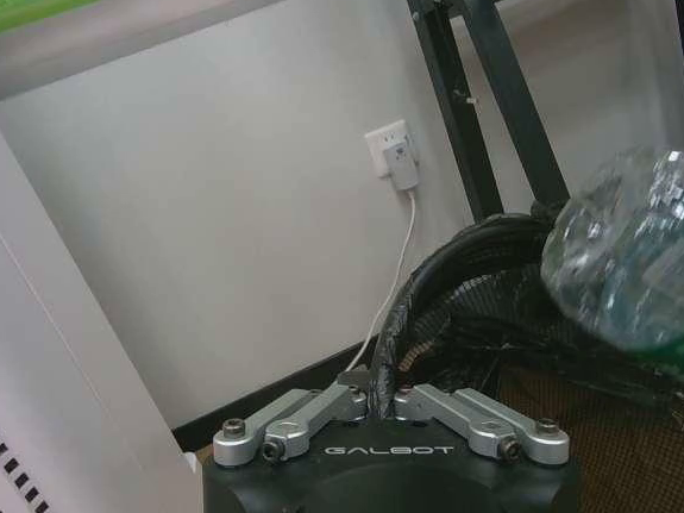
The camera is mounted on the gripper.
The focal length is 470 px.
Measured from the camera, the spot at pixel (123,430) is 490 mm away.
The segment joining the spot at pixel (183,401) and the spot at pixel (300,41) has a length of 696 mm.
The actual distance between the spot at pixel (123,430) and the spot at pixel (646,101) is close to 1151 mm.
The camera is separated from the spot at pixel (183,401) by 892 mm.
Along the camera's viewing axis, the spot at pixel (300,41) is 827 mm out.
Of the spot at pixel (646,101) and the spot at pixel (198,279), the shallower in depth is the spot at pixel (198,279).
